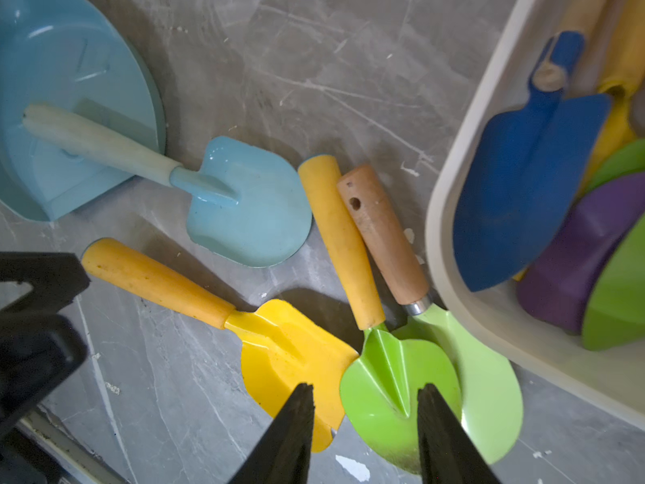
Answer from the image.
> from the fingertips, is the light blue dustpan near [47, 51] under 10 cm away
No.
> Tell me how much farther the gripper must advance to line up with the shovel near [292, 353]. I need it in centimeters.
7.5
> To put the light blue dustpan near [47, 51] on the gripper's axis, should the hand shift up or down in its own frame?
up
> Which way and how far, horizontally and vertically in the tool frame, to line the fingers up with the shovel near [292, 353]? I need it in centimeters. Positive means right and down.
-4.9, 6.2
